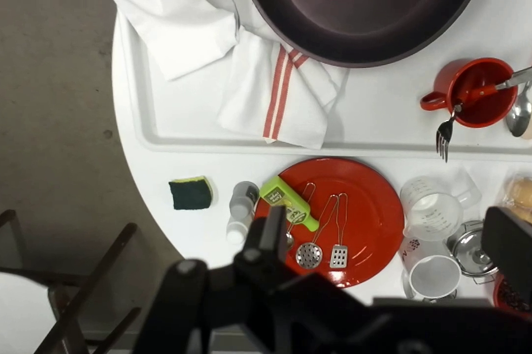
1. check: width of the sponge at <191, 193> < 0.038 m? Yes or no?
no
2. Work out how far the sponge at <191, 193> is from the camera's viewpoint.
61 cm
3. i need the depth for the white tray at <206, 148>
57 cm
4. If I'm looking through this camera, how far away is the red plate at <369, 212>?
60 cm
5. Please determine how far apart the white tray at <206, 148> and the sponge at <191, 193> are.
9 cm
